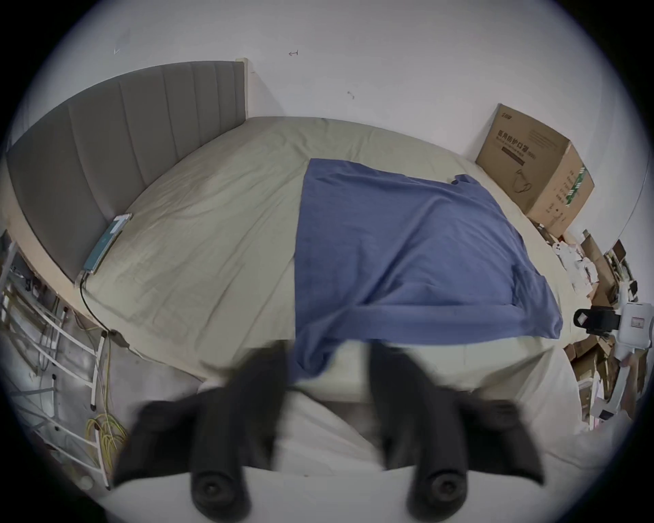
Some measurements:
A string stretched from the spot at (366, 268) to the spot at (282, 218) would measure 0.160 m.
A string stretched from the spot at (466, 171) to the spot at (224, 262) would measure 1.040 m.
A string stretched from the spot at (298, 189) to the spot at (370, 270) would measure 0.227 m.
The spot at (224, 262) appears at a camera distance of 0.244 m.
The spot at (466, 171) lies at roughly 0.712 m from the camera.
The depth of the spot at (450, 136) is 0.890 m.
Comparing the spot at (298, 189) with the spot at (366, 268), the object at greater depth is the spot at (298, 189).
The camera is separated from the spot at (282, 218) by 0.312 m.
